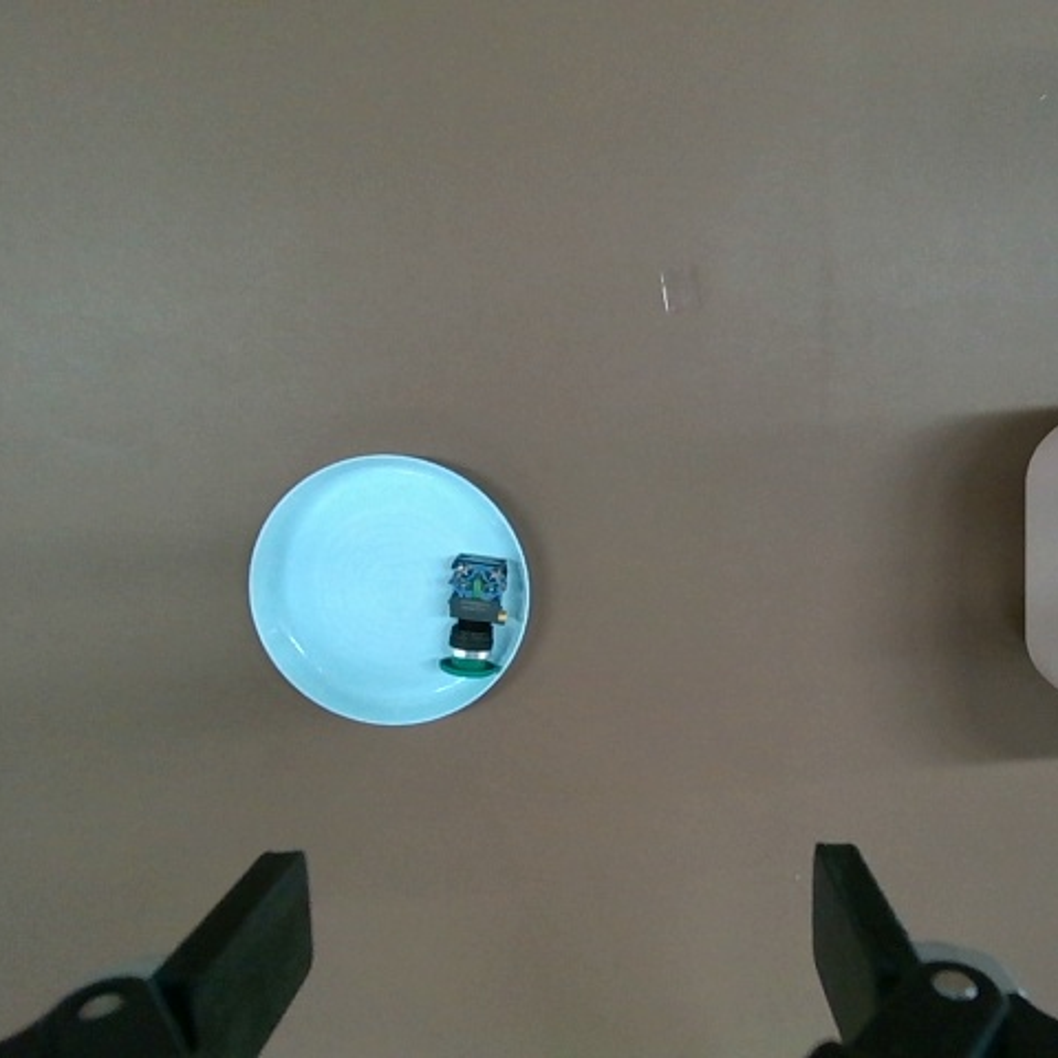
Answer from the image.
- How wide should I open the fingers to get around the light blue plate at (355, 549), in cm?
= 18.5
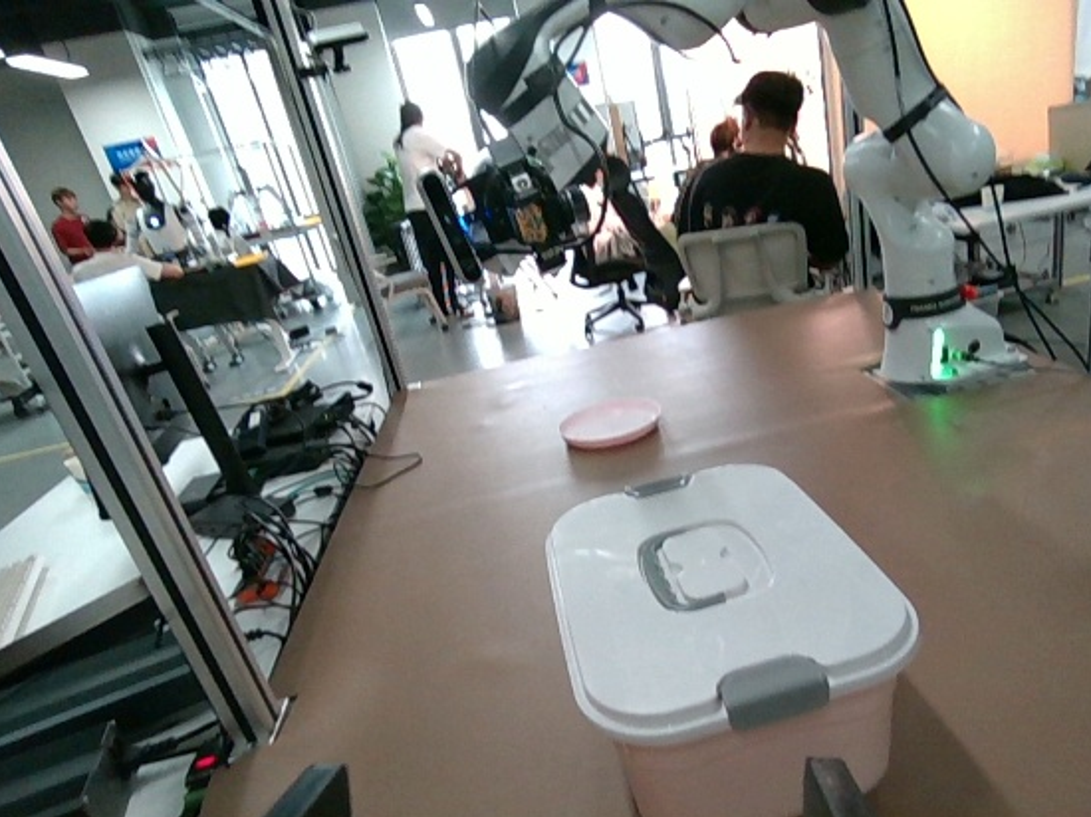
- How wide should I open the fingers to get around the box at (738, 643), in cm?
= 23.1
